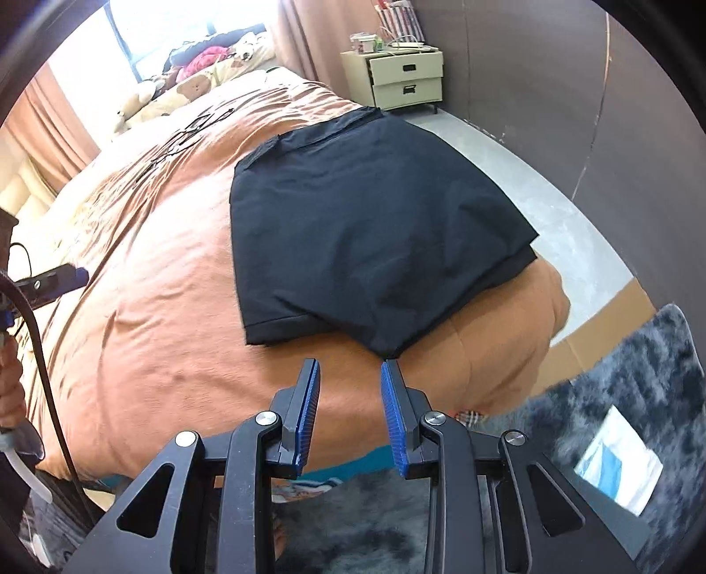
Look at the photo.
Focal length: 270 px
[INFO] Euclidean distance the cream nightstand near (406, 79) to point (175, 370): 154.5 cm.
[INFO] the cream nightstand near (406, 79) camera depth: 109.1 cm.
[INFO] nearer item, point (423, 66) vs point (270, 318): Point (270, 318).
[INFO] viewer distance to point (175, 370): 22.2 cm.
